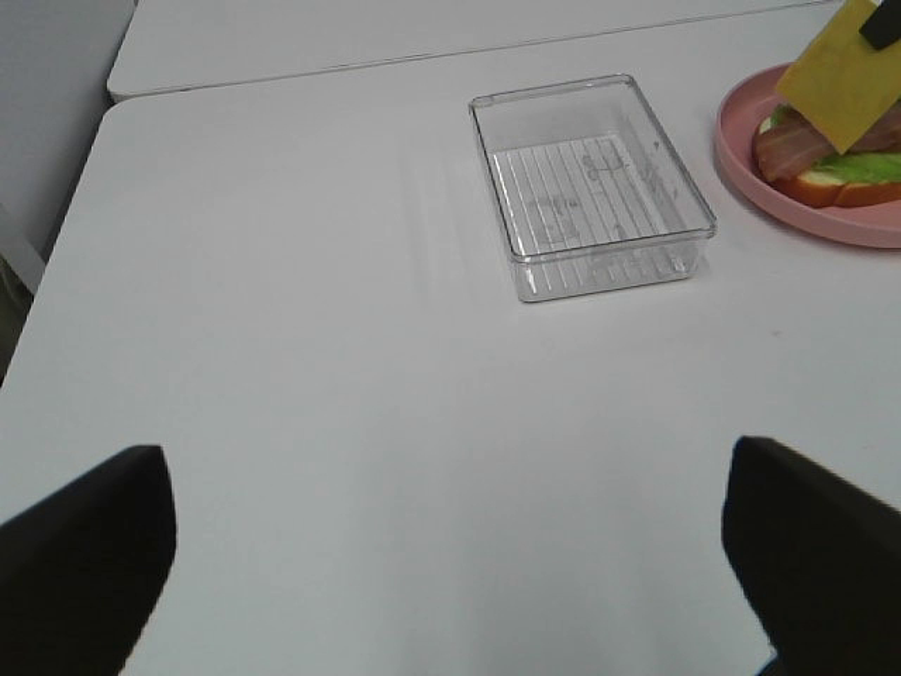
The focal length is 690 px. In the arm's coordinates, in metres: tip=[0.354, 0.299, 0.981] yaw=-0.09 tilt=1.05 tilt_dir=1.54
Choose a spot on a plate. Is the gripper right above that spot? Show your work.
Plate: at (865, 226)
Where the gripper would land: below the picture
Error right in the picture ≈ 0.258 m
Error up in the picture ≈ 0.282 m
Picture right, in the arm's axes = (cos(yaw), sin(yaw)) = (cos(-0.09), sin(-0.09)) = (0.996, -0.090)
Picture up, in the arm's axes = (-sin(yaw), cos(yaw)) = (0.090, 0.996)
Move = error right × picture right + error up × picture up = 0.258 × (0.996, -0.090) + 0.282 × (0.090, 0.996) = (0.282, 0.258) m
Goal = tip + move = (0.354, 0.299) + (0.282, 0.258) = (0.636, 0.557) m
Distance to move = √(0.282² + 0.258²) = 0.382 m
Lined up (within 0.02 m)? 0.382 ≥ 0.02, so no
